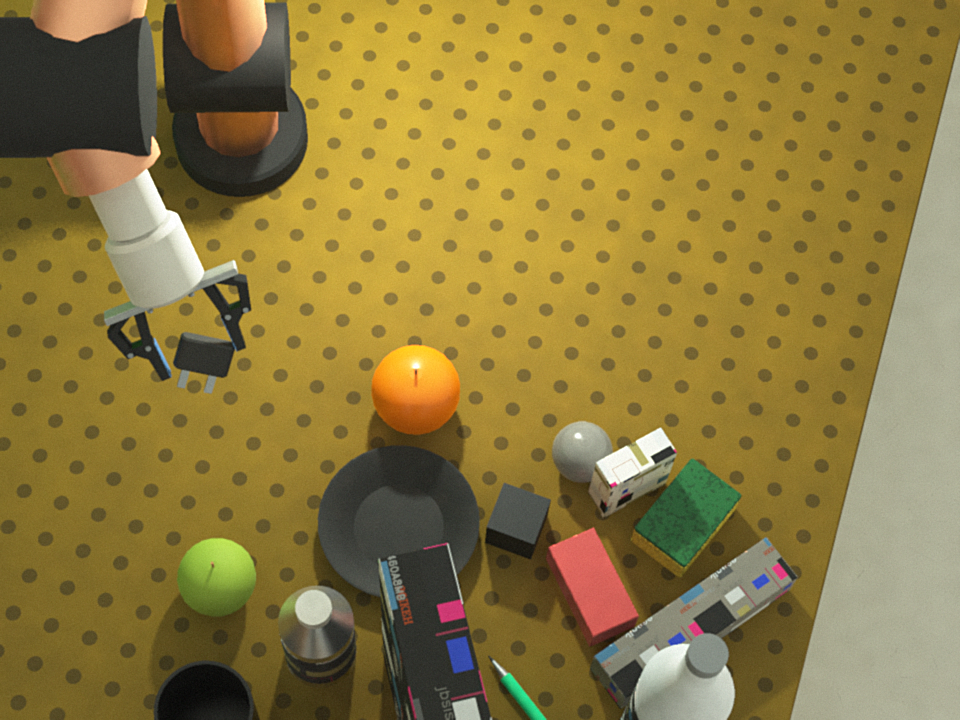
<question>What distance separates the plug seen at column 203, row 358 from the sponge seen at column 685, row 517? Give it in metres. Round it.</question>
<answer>approx. 0.5 metres</answer>
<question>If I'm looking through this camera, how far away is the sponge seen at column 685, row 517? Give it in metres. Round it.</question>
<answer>approx. 1.7 metres</answer>
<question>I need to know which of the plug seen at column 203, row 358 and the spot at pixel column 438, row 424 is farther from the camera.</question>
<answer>the spot at pixel column 438, row 424</answer>
